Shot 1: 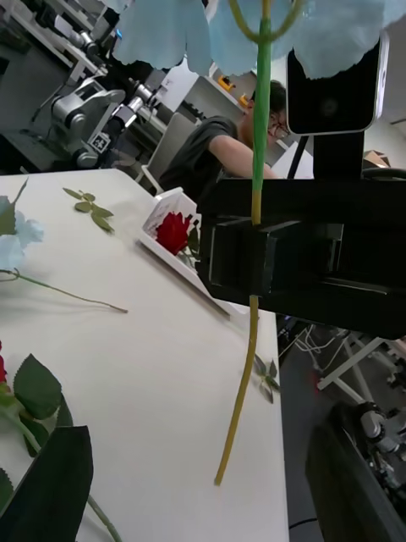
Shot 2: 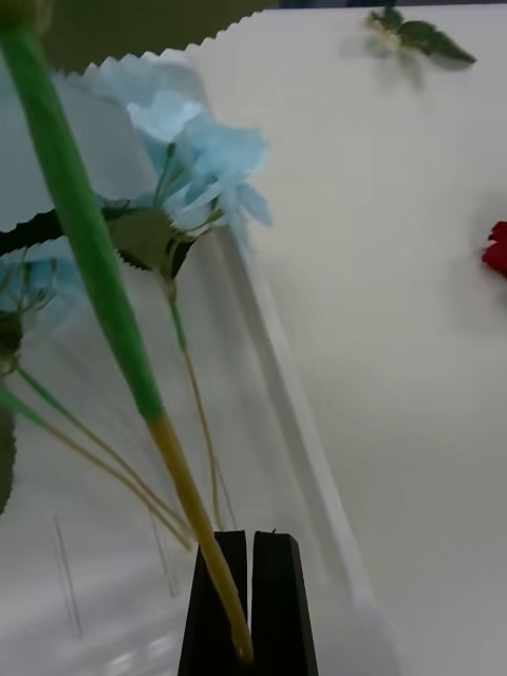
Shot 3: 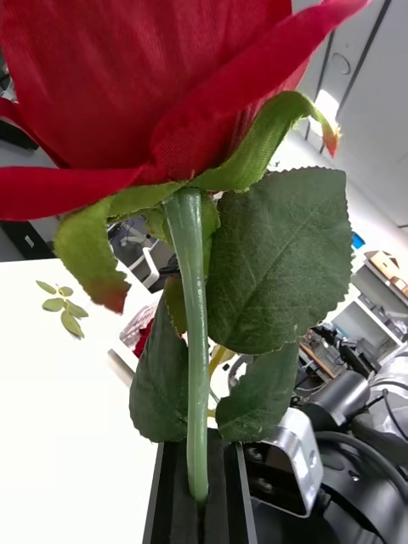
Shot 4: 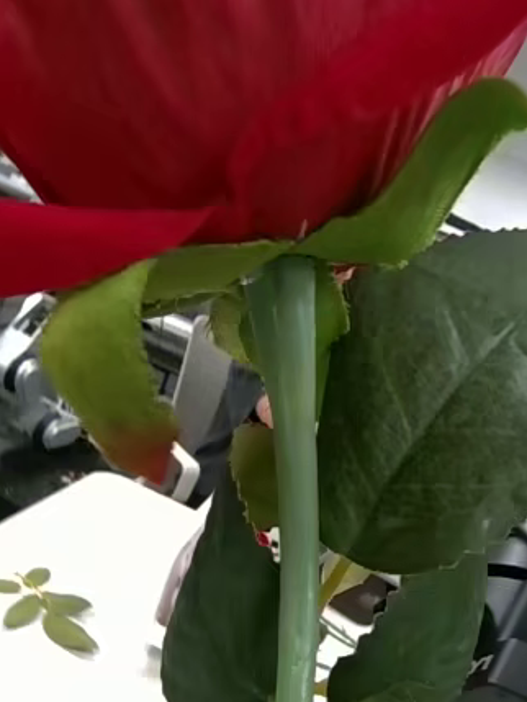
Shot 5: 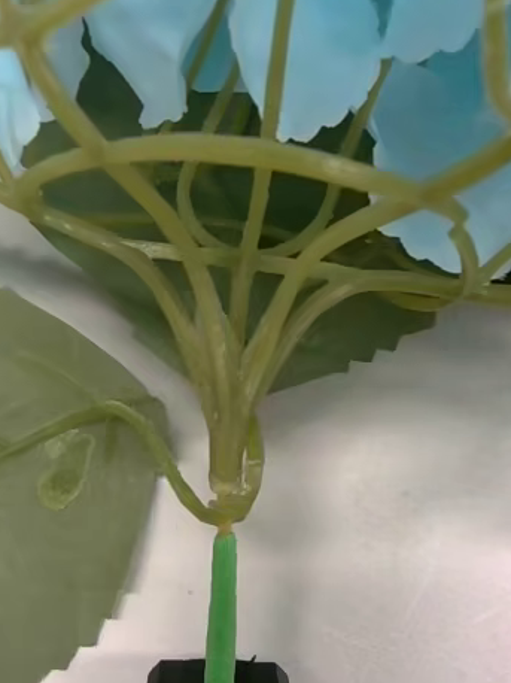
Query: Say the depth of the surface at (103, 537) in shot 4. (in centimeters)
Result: That's 89.5 cm.
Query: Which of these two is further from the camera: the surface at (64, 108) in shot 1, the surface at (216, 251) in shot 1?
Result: The surface at (64, 108) in shot 1 lies farther out.
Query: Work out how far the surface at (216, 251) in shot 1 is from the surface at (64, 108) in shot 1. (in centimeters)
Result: 217.0 cm
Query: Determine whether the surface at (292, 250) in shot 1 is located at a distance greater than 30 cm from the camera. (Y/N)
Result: N
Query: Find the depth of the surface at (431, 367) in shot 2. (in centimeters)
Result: Depth: 36.2 cm.
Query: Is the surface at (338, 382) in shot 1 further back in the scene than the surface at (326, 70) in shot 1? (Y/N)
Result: Y
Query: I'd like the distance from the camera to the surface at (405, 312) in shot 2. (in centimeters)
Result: Roughly 37.0 cm from the viewpoint.
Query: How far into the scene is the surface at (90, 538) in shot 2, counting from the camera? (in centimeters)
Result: About 26.3 cm.
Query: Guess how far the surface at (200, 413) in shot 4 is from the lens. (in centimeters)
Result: Close to 155.7 cm.
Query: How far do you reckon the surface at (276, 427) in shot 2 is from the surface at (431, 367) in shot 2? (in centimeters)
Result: About 15.5 cm apart.
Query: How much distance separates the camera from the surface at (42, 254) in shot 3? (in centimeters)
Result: Maybe 202.0 cm.
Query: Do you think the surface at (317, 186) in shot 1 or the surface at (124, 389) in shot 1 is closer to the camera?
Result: The surface at (317, 186) in shot 1, by the look of it.
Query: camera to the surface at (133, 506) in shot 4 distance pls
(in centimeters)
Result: I'd estimate 102.6 cm.
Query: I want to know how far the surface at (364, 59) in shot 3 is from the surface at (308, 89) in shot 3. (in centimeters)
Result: ~131.4 cm
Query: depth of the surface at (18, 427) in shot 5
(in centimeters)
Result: Roughly 10.3 cm.
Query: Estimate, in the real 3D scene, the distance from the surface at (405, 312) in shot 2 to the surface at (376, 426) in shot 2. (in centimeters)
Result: About 10.7 cm.
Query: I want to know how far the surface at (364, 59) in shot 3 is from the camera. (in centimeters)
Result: The surface at (364, 59) in shot 3 sits about 308.7 cm away.
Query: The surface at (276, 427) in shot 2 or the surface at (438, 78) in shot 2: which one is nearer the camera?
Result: Looks like the surface at (276, 427) in shot 2.
